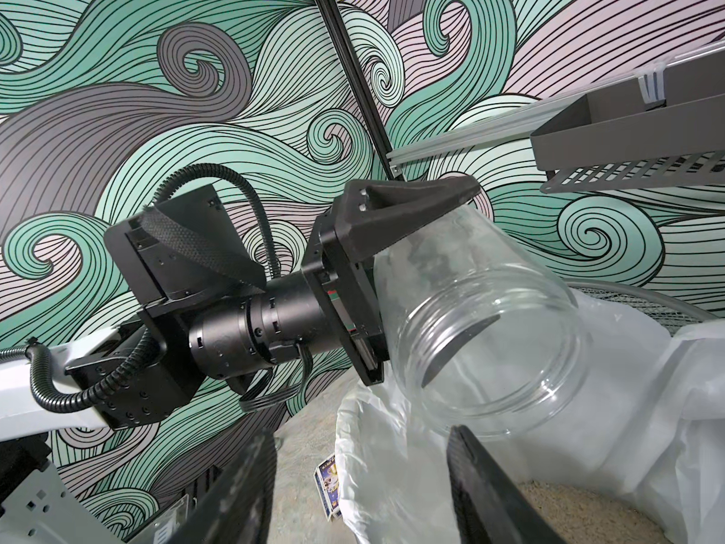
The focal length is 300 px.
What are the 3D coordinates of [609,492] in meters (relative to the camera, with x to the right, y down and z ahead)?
(0.274, 0.228, 0.345)

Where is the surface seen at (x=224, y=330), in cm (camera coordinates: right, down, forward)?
(-9.0, 3.5, 19.7)

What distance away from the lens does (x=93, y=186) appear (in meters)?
0.553

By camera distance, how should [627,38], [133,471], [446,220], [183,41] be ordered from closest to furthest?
[446,220] < [627,38] < [183,41] < [133,471]

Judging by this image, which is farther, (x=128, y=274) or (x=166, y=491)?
(x=166, y=491)

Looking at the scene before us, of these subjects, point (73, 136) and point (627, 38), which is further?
point (73, 136)

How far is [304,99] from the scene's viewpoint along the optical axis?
0.708 metres

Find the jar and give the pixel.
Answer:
(489, 339)

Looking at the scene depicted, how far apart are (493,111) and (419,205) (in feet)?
1.481

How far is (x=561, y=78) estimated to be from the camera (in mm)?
408

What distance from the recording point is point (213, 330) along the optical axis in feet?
0.653

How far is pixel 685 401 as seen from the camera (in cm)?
18.2

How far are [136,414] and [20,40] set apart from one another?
0.662 metres

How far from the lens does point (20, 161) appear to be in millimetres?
505

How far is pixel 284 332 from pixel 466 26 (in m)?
0.526

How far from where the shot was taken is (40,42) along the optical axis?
497 millimetres

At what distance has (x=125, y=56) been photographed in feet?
1.797

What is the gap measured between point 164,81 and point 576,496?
0.898 meters
